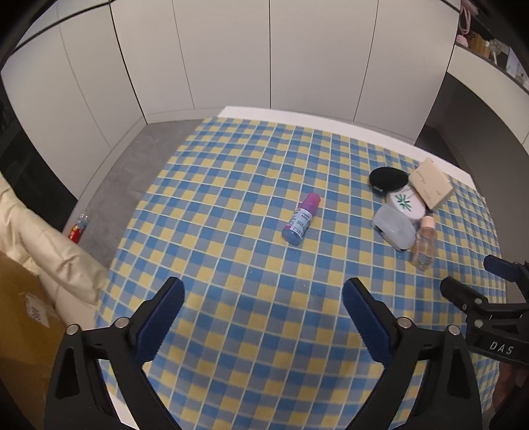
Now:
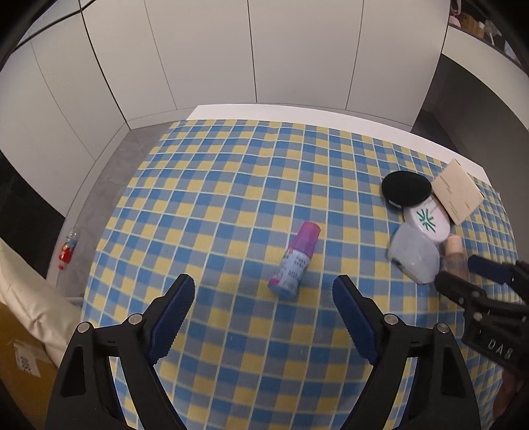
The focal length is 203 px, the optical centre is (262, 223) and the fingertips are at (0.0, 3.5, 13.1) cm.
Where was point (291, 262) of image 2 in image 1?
[299, 216]
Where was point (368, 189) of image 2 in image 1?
[359, 178]
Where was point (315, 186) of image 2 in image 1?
[318, 173]
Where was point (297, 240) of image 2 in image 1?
[304, 203]
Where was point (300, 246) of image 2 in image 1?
[305, 207]
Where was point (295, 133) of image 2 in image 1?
[306, 135]
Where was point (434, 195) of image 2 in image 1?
[412, 186]
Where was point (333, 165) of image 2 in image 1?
[333, 160]
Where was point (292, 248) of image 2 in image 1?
[300, 208]
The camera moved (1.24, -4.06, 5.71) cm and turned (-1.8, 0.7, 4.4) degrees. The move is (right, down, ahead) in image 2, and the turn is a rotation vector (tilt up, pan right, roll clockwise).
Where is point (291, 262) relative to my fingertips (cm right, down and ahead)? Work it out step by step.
Same point in image 1: (299, 216)
Lens distortion: small
Corrected for the turn = (299, 216) rotated by (1.8, -0.7, -4.4) degrees = (296, 207)
Parallax in y = 207 - 262 = -55 px
Pixels from centre = 207 - 223 = -16 px
Depth = (focal length · move down - pixels from centre · move ahead) / parallax = (203 · (-4.06) - (-16) · 5.71) / (-55) = (-824.18 - (-91.36)) / (-55) = -732.82 / (-55) = 13.3 cm
Right of the camera = (x - centre x) · depth / focal length = (291 - 262) · 13.3 / 203 = 1.9 cm
Down from the camera = (y - centre y) · depth / focal length = (262 - 223) · 13.3 / 203 = 2.6 cm
Offset = (right, down, depth) - fingertips = (1.9, 2.6, 13.3) - (0.0, 3.5, 13.1) = (1.9, -0.9, 0.2) cm
Would closing now pinch that exact spot? yes
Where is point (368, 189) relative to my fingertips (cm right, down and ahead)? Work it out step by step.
Same point in image 1: (359, 178)
Lens distortion: too large to triangulate
Estimated depth ≈ 17.7 cm
Right of the camera ≈ 10.3 cm
Down from the camera ≈ -3.3 cm
Offset = (right, down, depth) - fingertips = (10.3, -3.3, 17.7) - (0.0, 3.5, 13.1) = (10.3, -6.8, 4.6) cm
Would closing now pinch that exact spot? no
